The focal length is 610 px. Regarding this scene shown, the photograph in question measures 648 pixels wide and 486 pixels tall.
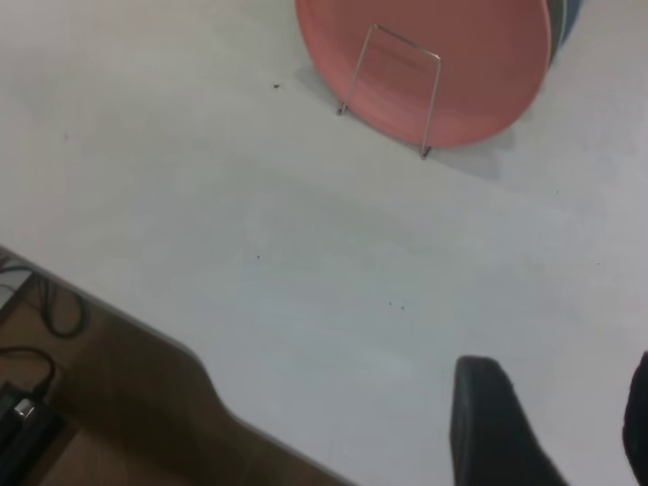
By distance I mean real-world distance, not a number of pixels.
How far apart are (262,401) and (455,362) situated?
139mm

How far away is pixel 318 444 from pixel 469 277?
0.563ft

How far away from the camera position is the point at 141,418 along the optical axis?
1.18m

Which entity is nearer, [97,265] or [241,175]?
[97,265]

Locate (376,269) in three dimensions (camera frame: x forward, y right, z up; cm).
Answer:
(47.2, 4.3, -1.7)

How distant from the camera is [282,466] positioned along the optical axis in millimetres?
1157

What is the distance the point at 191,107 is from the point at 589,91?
36.4 cm

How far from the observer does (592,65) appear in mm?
595

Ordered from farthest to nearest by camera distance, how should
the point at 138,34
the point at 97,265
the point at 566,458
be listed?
1. the point at 138,34
2. the point at 97,265
3. the point at 566,458

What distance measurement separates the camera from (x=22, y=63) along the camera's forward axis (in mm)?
537

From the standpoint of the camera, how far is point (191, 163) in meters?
0.50

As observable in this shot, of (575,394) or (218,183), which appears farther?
(218,183)

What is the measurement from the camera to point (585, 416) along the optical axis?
0.43 meters

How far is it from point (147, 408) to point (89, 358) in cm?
15.8

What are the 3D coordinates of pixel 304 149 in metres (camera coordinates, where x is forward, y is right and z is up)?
(0.520, -0.013, 0.084)

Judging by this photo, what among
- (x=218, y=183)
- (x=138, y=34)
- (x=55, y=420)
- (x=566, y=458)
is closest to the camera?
(x=566, y=458)

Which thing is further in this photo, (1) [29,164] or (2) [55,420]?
(2) [55,420]

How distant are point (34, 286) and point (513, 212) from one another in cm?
109.0

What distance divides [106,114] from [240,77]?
119 mm

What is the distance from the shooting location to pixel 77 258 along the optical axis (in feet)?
1.50

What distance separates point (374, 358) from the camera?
43.8 centimetres

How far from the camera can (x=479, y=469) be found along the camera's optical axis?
3.38 inches

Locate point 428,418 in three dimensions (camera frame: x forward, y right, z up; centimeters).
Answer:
(42.2, 7.4, -11.6)
